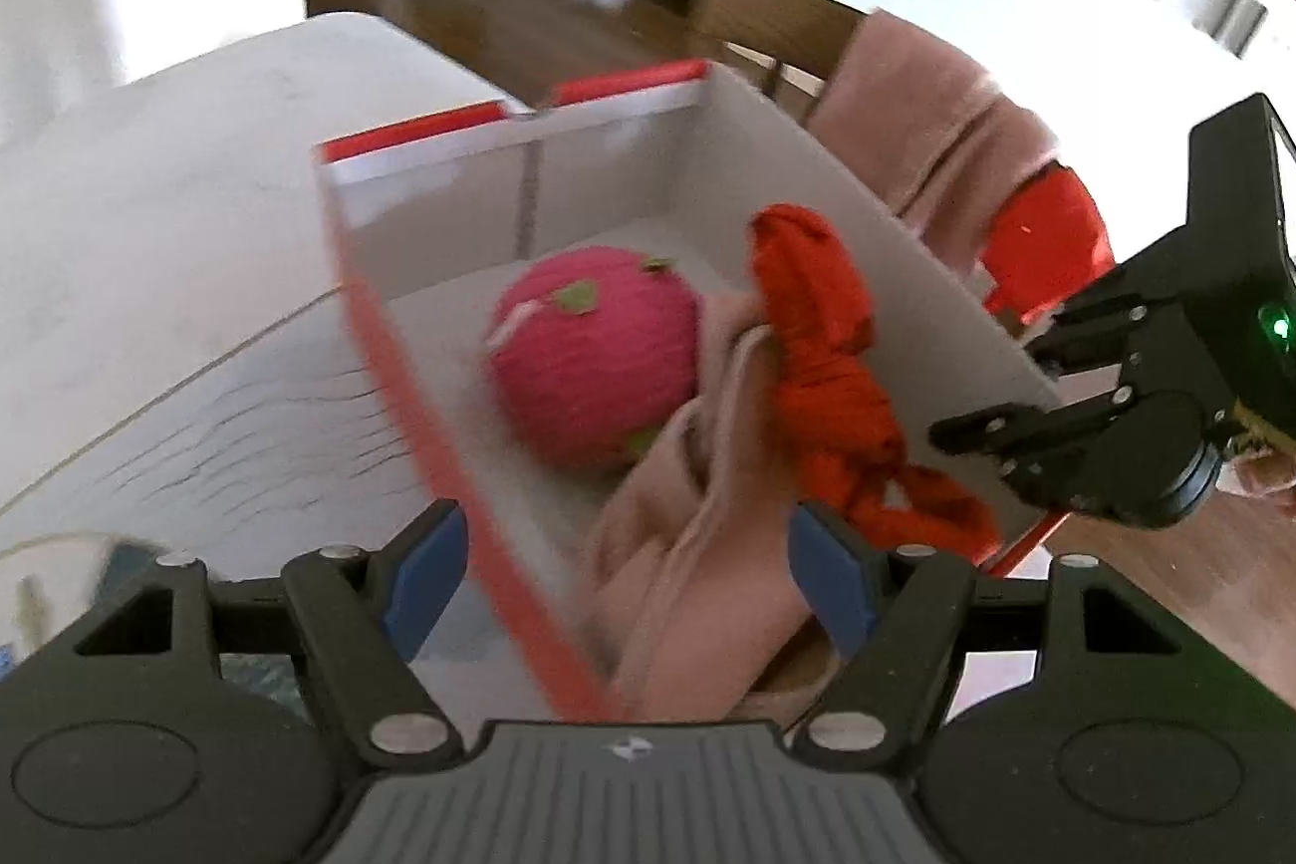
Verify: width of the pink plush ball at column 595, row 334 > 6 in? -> No.
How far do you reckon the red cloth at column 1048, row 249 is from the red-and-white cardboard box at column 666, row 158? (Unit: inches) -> Best guess: 13.8 in.
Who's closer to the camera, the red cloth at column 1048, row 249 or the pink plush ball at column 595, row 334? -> The pink plush ball is nearer.
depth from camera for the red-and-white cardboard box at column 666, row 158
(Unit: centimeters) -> The depth is 40.2 cm.
